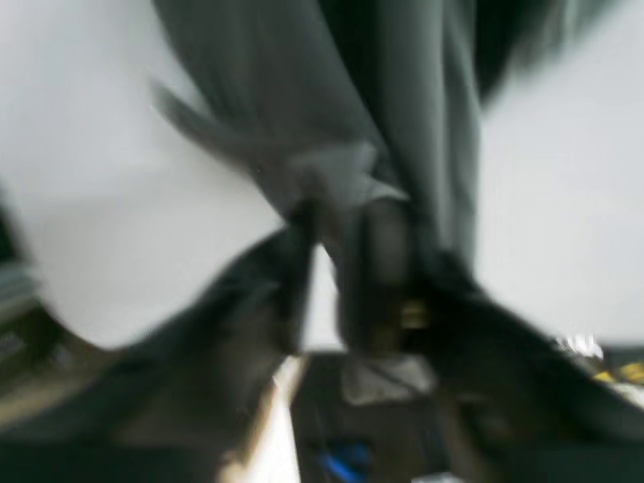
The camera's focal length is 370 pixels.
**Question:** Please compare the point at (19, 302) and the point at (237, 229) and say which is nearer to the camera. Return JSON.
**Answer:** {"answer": "point at (237, 229)"}

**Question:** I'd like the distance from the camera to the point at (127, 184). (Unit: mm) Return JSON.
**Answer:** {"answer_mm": 261}

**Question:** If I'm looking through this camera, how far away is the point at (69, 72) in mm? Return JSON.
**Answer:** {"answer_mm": 248}

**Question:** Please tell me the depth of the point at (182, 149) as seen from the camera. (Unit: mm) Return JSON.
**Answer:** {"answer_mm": 243}

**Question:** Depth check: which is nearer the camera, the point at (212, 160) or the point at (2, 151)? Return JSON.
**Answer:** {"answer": "point at (212, 160)"}

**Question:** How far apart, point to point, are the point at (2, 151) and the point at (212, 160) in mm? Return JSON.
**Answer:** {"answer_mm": 162}

